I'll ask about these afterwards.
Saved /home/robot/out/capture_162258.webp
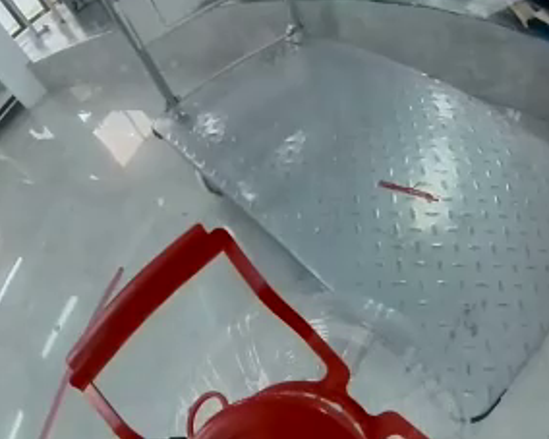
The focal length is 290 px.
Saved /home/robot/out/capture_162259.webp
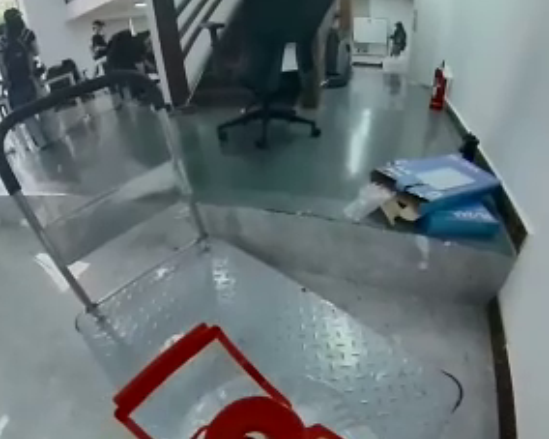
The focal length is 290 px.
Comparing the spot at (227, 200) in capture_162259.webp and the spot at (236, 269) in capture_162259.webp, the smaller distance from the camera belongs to the spot at (236, 269) in capture_162259.webp.
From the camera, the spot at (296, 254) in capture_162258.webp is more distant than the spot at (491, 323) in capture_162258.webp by 15.2 centimetres.
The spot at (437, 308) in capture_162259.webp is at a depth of 103.8 centimetres.
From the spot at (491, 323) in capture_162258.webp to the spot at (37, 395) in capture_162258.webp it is 119.0 centimetres.
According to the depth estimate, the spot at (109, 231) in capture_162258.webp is 95.4 centimetres from the camera.
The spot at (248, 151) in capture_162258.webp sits 70.4 centimetres from the camera.
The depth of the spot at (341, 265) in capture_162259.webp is 116.3 centimetres.
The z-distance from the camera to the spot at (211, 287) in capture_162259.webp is 95.3 centimetres.
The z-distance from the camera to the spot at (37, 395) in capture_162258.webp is 66.0 centimetres.
